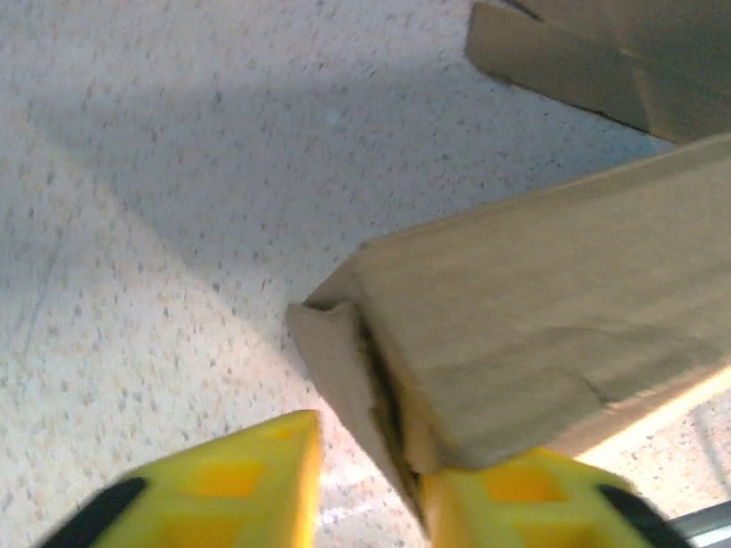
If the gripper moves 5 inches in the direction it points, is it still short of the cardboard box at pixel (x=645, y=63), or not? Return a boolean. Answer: True
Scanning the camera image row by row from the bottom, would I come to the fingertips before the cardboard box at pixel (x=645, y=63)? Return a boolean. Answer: True
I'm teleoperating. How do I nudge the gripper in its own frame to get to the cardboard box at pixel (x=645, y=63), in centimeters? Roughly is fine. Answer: 19 centimeters right, 6 centimeters up and 28 centimeters forward
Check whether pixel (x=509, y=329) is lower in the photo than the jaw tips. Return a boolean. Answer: False
